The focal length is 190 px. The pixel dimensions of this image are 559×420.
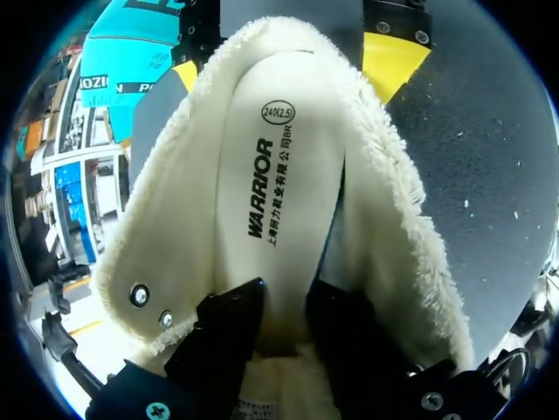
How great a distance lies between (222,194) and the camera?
3.82 inches

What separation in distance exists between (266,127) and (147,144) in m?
0.230

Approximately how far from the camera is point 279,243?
0.305ft

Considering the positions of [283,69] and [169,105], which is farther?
[169,105]

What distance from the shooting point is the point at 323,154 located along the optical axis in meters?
0.079

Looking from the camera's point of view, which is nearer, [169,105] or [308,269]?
[308,269]

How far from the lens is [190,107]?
67mm

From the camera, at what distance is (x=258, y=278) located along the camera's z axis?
0.098m

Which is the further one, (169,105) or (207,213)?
(169,105)

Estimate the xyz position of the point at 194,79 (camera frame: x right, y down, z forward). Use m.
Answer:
(-0.045, -0.067, 0.065)

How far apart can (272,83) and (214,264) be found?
10.7cm

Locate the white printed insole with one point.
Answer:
(266, 175)

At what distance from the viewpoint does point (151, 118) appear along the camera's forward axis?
183mm

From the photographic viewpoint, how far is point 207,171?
0.294 feet

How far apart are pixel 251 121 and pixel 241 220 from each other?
0.053m

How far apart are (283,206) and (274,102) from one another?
0.053 metres

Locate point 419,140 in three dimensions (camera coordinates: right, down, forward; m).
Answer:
(0.063, -0.035, 0.065)

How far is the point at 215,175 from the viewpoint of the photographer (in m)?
0.095
